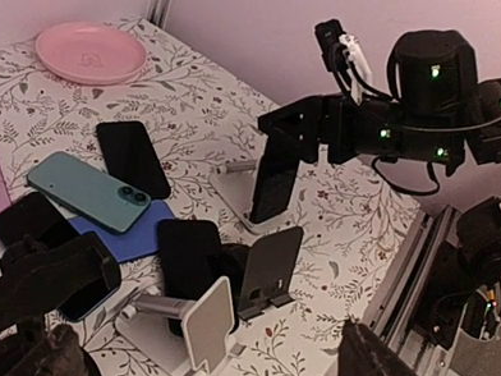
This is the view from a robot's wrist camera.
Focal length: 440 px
Query: The teal phone is on the left or the right of the end effector?
Result: left
Query: Operator check: the phone stand at (194, 357) left or right of TCP?
Result: left
Query: Estimate the distance from the camera to the teal phone. [centimeters]
Result: 49.2
Query: Along the direction of approach, how far does the phone stand at (194, 357) lie ahead of the tips (centimeters)?
Result: 15.0
